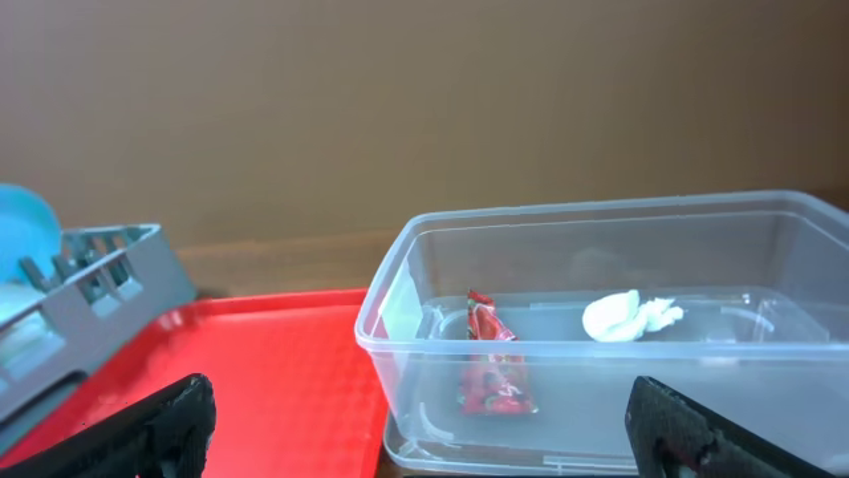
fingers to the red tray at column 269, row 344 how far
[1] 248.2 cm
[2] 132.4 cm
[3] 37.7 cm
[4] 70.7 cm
[3] 37.7 cm
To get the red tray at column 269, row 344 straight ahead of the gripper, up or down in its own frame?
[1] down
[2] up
[1] down
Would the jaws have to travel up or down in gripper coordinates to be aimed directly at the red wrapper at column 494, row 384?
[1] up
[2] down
[2] down
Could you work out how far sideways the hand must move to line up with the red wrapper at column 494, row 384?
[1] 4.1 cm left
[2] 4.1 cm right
[2] 4.1 cm right
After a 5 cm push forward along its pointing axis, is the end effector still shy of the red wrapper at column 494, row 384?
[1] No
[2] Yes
[2] Yes
